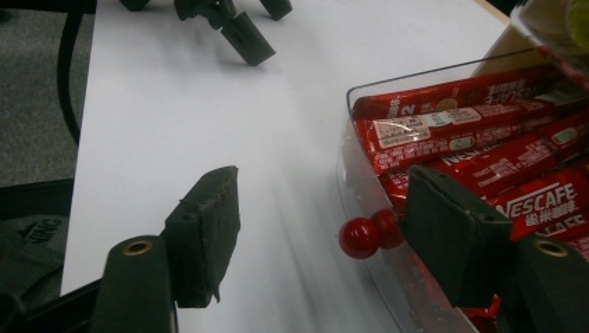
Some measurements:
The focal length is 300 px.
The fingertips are 6.2 centimeters off the table.
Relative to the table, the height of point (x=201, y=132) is 0.0 centimeters.
